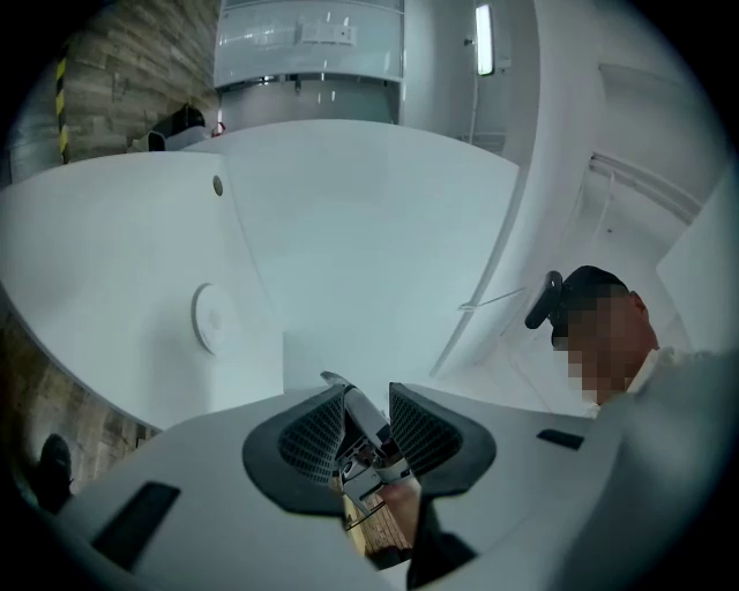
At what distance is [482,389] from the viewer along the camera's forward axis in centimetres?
228.3

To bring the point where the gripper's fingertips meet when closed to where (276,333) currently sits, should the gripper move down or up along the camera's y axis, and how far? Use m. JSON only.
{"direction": "down", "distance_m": 0.124}

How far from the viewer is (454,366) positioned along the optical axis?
7.592 feet

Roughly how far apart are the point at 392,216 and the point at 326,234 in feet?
1.002

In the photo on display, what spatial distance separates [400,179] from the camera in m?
0.643

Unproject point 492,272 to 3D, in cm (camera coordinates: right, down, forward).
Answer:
(97.7, -20.5, 121.0)

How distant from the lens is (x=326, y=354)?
47.87 inches

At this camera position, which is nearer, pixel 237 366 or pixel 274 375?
pixel 237 366

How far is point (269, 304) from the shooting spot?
798 mm

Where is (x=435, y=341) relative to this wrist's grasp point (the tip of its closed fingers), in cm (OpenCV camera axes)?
(67.1, 38.2, 158.0)

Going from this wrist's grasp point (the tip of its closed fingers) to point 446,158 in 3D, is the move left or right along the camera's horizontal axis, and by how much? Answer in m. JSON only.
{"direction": "right", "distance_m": 0.342}

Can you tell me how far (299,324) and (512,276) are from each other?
180.8 cm

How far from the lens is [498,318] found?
1807 millimetres

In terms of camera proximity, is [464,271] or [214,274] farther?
[464,271]

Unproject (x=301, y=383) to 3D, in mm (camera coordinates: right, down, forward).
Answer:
(-587, 743, 1374)

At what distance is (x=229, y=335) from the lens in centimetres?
38.7

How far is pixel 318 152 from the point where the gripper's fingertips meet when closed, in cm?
70.6

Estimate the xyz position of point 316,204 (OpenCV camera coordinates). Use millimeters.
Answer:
(-202, -362, 609)

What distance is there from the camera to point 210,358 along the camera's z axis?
11.37 inches

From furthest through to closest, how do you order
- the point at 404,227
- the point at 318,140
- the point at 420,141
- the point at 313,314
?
the point at 313,314, the point at 404,227, the point at 420,141, the point at 318,140

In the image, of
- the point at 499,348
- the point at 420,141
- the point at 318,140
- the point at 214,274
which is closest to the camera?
the point at 214,274

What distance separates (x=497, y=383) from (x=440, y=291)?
2.406 metres

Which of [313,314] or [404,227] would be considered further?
[313,314]

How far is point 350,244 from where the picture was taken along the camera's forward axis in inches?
29.91

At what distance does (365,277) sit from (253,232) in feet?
1.832

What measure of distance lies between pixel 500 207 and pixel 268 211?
129.9 centimetres

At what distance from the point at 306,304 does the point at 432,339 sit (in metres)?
1.278
